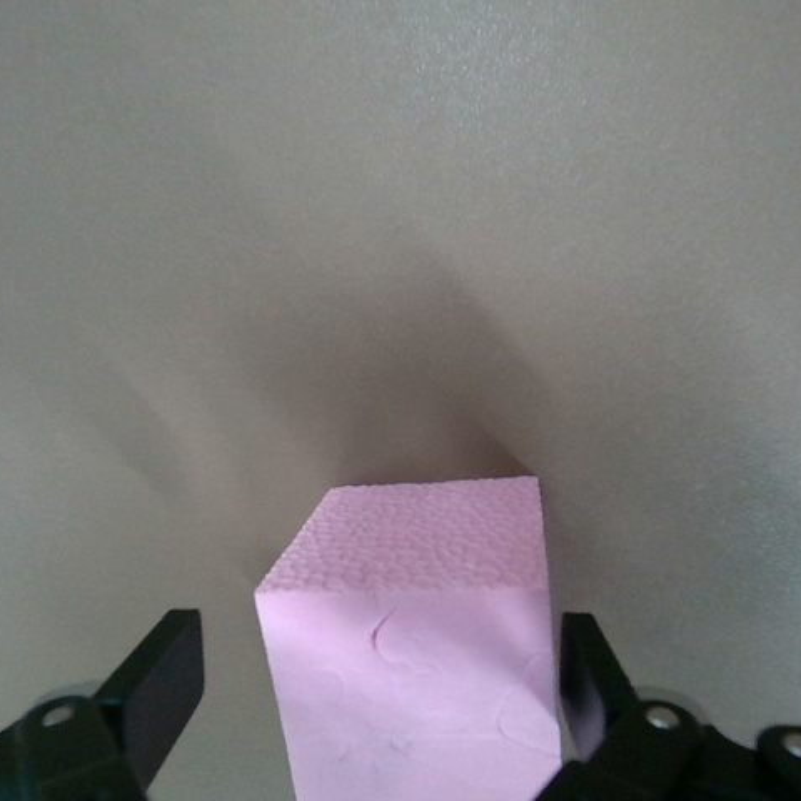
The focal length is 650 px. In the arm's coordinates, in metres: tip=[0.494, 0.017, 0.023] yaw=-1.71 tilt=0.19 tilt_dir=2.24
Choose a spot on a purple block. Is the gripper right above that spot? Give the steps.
Purple block: pixel (403, 608)
Going straight down, the gripper lands at: (380, 652)
Gap right in the picture: about 0.012 m
Gap up in the picture: about 0.031 m
Picture right, in the arm's axes = (cos(yaw), sin(yaw)) = (cos(-1.71), sin(-1.71)) = (-0.139, -0.990)
Picture up, in the arm's axes = (-sin(yaw), cos(yaw)) = (0.990, -0.139)
Move = gap right * picture right + gap up * picture up = 0.012 * (-0.139, -0.990) + 0.031 * (0.990, -0.139) = (0.029, -0.016) m
Goal = tip + move = (0.494, 0.017) + (0.029, -0.016) = (0.523, 0.001) m
Distance to move = sqrt(0.029^2 + (-0.016)^2) = 0.033 m
Lined up (within 0.02 m)? 0.033 >= 0.02, so no
